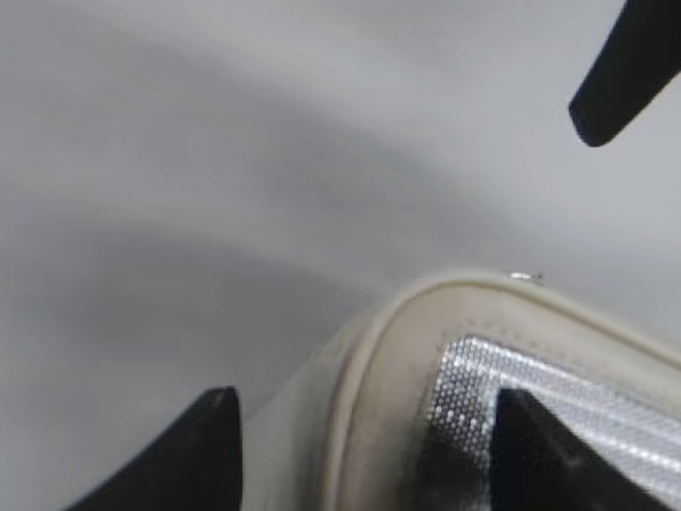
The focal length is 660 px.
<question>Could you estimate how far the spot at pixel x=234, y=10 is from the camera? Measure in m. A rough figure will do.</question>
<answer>0.34 m</answer>
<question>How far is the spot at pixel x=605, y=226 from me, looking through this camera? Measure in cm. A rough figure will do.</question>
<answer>34 cm</answer>
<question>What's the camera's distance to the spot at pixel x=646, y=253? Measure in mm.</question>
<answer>336 mm</answer>
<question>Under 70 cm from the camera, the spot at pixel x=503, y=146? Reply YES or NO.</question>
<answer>YES</answer>
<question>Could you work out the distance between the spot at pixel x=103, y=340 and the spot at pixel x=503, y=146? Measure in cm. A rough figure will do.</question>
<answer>22 cm</answer>
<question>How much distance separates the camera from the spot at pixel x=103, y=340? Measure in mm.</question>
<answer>265 mm</answer>
